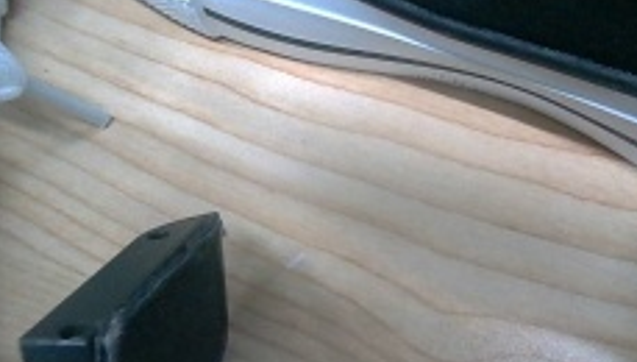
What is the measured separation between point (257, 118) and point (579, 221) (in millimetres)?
68

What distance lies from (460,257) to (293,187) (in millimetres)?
35

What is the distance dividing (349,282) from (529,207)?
3.7 centimetres

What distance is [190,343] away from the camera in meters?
0.084

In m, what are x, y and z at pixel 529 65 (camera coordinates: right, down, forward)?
(0.035, -0.019, 0.097)

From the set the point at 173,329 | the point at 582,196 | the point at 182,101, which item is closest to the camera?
the point at 173,329

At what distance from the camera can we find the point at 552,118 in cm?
11.9

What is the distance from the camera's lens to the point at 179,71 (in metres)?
0.139

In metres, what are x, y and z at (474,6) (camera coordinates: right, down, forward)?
(0.024, -0.027, 0.093)

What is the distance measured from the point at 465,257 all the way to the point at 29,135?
0.094 meters

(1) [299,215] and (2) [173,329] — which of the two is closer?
(2) [173,329]

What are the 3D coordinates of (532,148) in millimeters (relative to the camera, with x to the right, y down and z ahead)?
(43, -6, 117)

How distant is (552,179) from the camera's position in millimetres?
114

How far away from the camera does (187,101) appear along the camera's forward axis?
5.31 inches

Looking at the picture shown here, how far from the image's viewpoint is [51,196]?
0.419 feet

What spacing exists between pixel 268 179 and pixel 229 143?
1.2 cm

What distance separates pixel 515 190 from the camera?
114 millimetres

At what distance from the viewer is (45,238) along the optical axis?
0.123 meters

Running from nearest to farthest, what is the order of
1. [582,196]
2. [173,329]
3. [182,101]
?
[173,329] < [582,196] < [182,101]

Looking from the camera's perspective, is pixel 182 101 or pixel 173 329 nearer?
pixel 173 329

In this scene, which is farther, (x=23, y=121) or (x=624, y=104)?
(x=23, y=121)

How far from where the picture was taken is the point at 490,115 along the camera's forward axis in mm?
122
